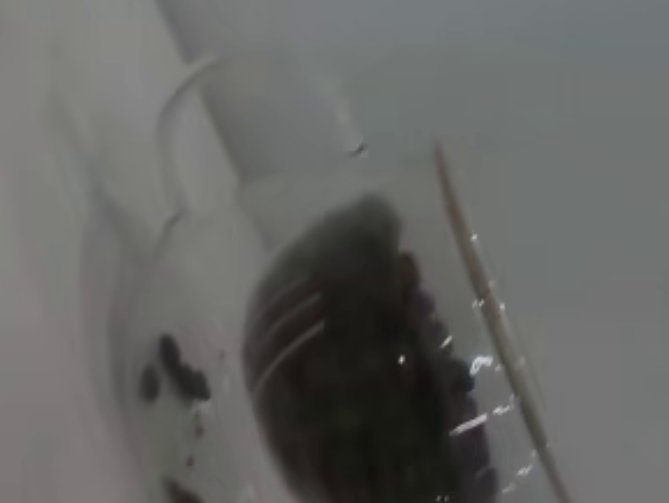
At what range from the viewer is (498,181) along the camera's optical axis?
53.4cm

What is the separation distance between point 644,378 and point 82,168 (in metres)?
0.33

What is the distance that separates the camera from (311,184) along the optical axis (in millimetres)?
529

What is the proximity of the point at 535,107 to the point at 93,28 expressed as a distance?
203 millimetres

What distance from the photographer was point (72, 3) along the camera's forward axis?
0.36 metres

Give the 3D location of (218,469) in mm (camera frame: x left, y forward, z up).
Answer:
(23, 289, -44)

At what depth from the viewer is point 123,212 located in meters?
0.34

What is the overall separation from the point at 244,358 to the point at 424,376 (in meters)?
0.04

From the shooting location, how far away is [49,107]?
30.8 cm

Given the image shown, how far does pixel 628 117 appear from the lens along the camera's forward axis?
1.720 feet

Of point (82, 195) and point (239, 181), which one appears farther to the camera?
point (239, 181)

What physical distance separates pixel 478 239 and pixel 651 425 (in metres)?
0.12

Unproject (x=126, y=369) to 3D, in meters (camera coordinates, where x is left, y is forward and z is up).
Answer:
(0.043, 0.291, -0.024)

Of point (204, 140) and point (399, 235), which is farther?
point (204, 140)

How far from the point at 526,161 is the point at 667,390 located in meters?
0.12

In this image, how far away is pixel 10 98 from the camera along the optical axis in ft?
0.93

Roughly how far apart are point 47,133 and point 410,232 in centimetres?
8.6

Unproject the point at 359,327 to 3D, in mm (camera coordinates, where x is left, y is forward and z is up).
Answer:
(-5, 264, -14)

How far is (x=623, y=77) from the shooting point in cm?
51.6

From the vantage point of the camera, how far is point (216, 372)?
299 millimetres
